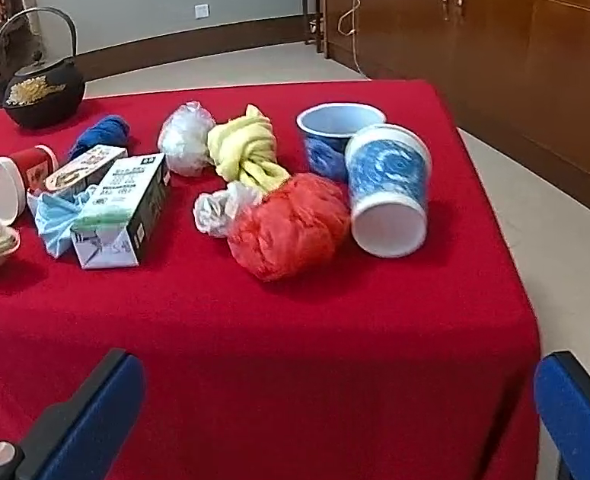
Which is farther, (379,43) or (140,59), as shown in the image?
(140,59)

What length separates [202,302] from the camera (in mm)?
319

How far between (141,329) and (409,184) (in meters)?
0.21

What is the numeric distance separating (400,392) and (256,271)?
0.13m

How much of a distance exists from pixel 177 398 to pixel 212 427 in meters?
0.04

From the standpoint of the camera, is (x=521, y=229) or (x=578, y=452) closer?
(x=578, y=452)

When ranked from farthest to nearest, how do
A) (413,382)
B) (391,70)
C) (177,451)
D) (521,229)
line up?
(391,70) > (521,229) > (177,451) > (413,382)

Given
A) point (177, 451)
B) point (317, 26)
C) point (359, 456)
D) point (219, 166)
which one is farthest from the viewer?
point (317, 26)

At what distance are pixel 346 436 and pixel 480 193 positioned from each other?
9.64 inches

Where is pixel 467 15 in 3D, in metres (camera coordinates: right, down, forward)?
(0.583, -0.776, 1.404)

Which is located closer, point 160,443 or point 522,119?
point 160,443

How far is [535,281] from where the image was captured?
958 millimetres

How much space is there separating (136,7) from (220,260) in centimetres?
277.4

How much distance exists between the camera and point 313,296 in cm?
31.3

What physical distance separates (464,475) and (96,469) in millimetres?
337

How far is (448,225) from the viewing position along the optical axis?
36.5cm

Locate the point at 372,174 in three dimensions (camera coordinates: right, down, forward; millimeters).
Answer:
(55, -46, 329)

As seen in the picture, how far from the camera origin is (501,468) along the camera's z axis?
1.037 ft

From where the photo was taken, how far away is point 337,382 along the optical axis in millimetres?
296

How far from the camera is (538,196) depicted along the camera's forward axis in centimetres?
124.9

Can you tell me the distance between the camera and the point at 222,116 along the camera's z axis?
0.62 metres

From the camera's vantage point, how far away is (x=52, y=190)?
0.42 m

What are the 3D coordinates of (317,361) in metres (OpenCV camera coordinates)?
(0.013, 0.077, 0.288)
